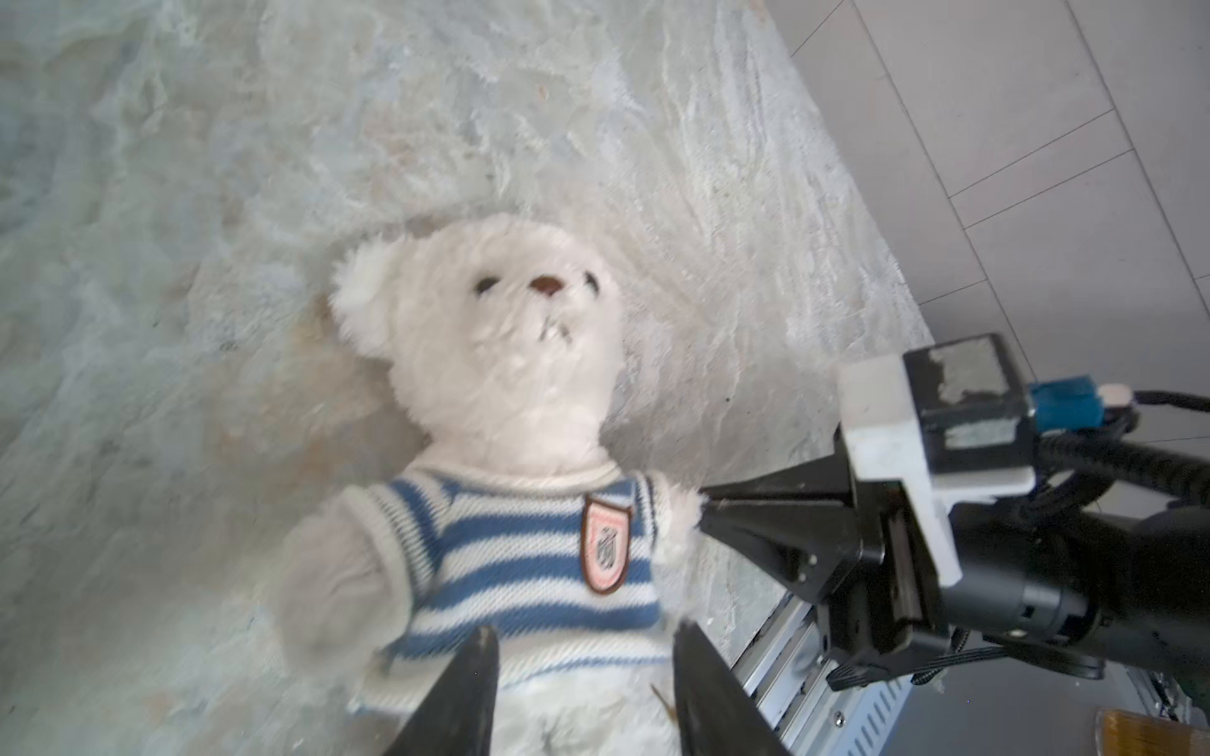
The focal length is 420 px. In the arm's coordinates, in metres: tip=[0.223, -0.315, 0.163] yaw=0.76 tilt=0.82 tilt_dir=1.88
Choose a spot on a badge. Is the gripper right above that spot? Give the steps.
Badge: at (607, 521)
Going straight down, the gripper lands at: (499, 597)
Gap right in the image ~ 0.050 m
Gap up in the image ~ 0.025 m
Image right, in the arm's axes = (cos(yaw), sin(yaw)) = (cos(0.76), sin(0.76)) = (0.725, 0.689)
Image up, in the arm's axes = (-sin(yaw), cos(yaw)) = (-0.689, 0.725)
Move = gap right * image right + gap up * image up = 0.050 * (0.725, 0.689) + 0.025 * (-0.689, 0.725) = (0.019, 0.053) m
Target = tip + move = (0.223, -0.315) + (0.019, 0.053) = (0.242, -0.262) m
Distance to move = sqrt(0.019**2 + 0.053**2) = 0.056 m
Lined up (within 0.02 m)? 0.056 >= 0.02, so no
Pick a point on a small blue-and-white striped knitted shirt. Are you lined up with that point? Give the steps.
Small blue-and-white striped knitted shirt: at (489, 549)
Going straight down, the gripper lands at: (499, 597)
Gap right in the image ~ -0.003 m
Gap up in the image ~ 0.015 m
Image right, in the arm's axes = (cos(yaw), sin(yaw)) = (cos(0.76), sin(0.76)) = (0.725, 0.689)
Image up, in the arm's axes = (-sin(yaw), cos(yaw)) = (-0.689, 0.725)
Move = gap right * image right + gap up * image up = -0.003 * (0.725, 0.689) + 0.015 * (-0.689, 0.725) = (-0.013, 0.009) m
Target = tip + move = (0.223, -0.315) + (-0.013, 0.009) = (0.210, -0.306) m
Distance to move = sqrt((-0.013)**2 + 0.009**2) = 0.016 m
Lined up (within 0.02 m)? 0.016 < 0.02, so yes
